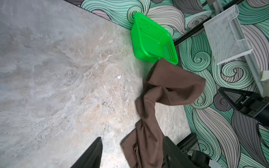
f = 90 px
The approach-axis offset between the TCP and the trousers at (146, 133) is 9 inches.
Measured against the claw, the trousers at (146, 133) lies right.
